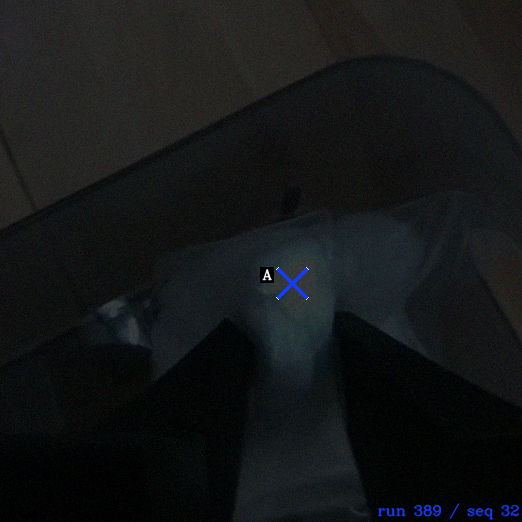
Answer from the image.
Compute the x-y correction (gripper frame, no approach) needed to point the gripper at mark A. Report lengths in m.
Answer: To line the gripper up with mark A, it should move 0.003 m to the left and 0.018 m up.
